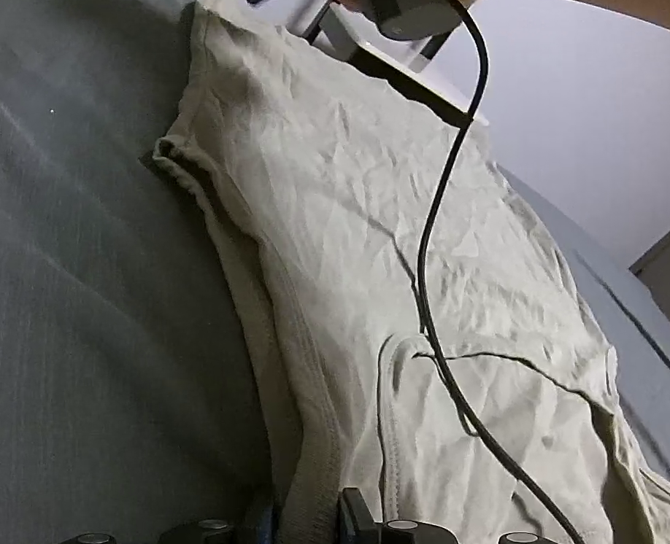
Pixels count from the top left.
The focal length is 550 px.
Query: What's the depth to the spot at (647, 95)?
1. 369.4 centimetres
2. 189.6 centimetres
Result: 2
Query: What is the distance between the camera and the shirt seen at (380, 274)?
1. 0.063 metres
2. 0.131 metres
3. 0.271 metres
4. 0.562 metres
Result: 3
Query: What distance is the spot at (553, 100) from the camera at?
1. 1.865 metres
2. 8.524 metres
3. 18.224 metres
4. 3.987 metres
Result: 1
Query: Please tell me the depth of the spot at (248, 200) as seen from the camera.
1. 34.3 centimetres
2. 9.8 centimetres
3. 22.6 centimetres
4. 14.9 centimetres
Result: 3
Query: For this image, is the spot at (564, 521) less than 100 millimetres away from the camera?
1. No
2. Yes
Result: 1
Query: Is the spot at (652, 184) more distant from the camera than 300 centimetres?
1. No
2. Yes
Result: 1
